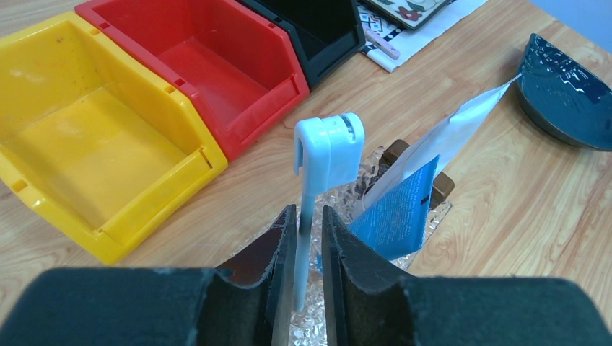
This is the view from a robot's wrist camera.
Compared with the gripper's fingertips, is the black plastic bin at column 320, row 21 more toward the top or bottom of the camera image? Top.
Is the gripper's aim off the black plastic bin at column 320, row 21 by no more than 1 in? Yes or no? No.
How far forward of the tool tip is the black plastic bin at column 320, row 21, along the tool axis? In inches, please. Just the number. 13.0
